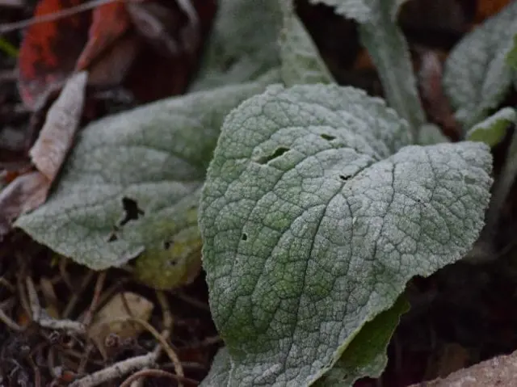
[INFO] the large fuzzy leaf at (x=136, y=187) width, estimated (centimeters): 6
